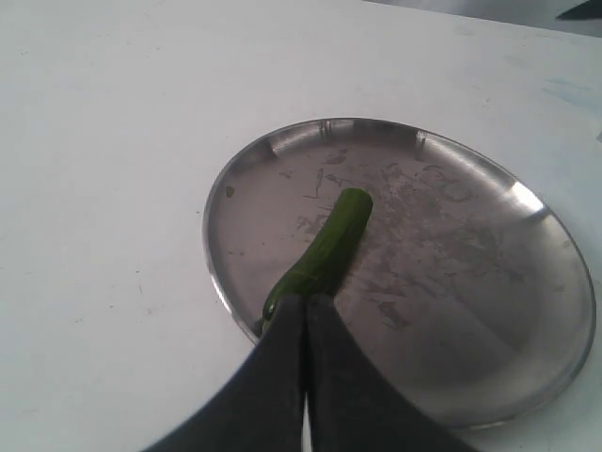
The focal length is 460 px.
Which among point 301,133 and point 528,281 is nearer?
point 528,281

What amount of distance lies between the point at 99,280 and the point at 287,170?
0.506ft

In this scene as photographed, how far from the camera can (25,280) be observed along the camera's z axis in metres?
0.254

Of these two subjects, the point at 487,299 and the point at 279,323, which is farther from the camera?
the point at 487,299

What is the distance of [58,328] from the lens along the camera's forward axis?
23.6 cm

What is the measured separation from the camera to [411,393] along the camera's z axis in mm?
235

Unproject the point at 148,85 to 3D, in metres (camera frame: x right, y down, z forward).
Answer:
(-0.136, -0.108, 0.420)

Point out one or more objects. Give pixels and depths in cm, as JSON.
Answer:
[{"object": "plate", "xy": [451, 283], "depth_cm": 29.7}, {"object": "cucumber", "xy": [334, 236], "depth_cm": 28.5}]

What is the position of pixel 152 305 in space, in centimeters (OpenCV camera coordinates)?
(-8.0, 5.5, 25.3)

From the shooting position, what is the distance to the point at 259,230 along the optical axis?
304mm

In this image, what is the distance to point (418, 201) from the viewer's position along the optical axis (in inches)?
13.87

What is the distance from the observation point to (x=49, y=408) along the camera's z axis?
20.8 centimetres

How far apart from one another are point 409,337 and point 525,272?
4.20 inches

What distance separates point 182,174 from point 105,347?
0.457ft

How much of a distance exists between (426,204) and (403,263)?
0.067 meters

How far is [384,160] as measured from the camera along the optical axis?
38.2 cm

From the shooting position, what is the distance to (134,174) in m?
0.328

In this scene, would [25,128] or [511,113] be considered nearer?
[25,128]
